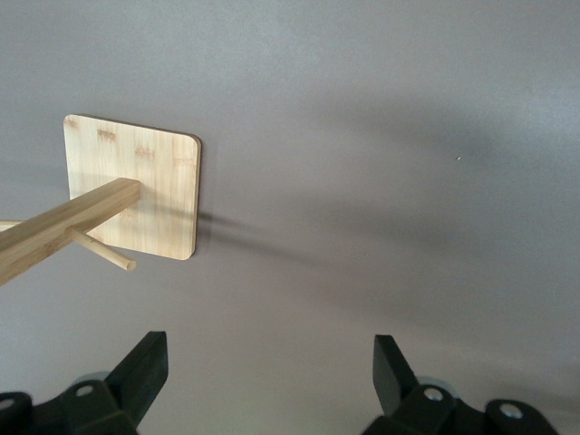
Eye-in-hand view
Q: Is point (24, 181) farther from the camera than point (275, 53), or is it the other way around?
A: Point (24, 181)
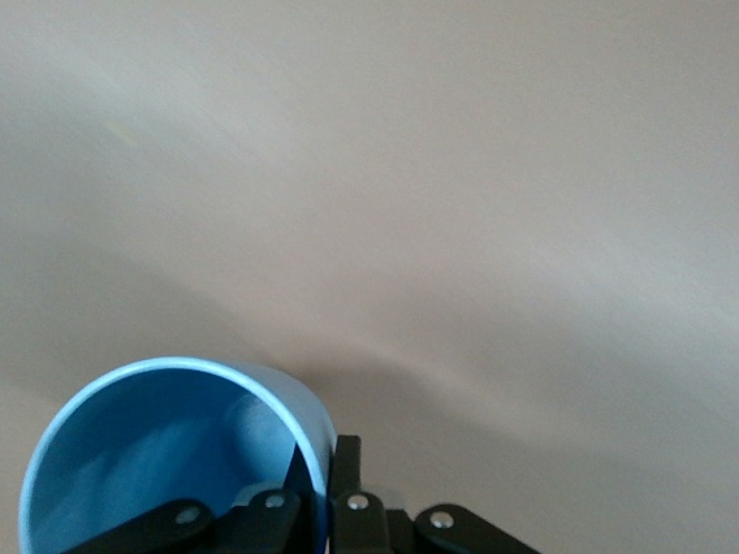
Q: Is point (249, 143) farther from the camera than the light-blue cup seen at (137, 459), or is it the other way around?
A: Point (249, 143)
